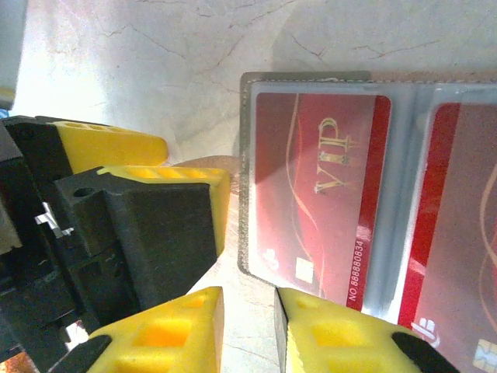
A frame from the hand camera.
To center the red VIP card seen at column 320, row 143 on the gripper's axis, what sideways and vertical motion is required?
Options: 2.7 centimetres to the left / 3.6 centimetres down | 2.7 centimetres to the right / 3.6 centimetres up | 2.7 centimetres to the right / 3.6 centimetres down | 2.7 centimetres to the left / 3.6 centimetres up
2.7 centimetres to the right / 3.6 centimetres up

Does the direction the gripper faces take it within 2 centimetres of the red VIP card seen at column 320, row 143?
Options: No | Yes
No

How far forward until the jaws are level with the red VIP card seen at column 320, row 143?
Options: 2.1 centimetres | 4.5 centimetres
4.5 centimetres

